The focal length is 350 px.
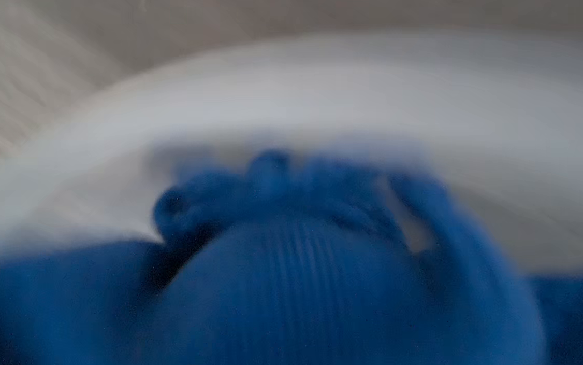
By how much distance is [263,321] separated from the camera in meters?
0.08

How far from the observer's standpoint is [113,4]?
117 mm

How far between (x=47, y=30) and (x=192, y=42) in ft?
0.20

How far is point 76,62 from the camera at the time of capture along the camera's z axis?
0.12m

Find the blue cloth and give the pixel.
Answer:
(300,310)

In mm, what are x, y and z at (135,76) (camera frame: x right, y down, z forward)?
(-57, -36, 122)

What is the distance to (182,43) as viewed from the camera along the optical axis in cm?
11.5

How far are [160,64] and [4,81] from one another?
0.07m

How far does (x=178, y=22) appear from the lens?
11.4 cm

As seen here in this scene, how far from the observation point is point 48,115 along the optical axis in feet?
0.43

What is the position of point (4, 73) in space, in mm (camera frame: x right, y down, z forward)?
(-118, -42, 132)

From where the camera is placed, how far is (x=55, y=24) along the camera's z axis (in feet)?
0.41

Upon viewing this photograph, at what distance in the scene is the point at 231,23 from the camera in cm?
11.1
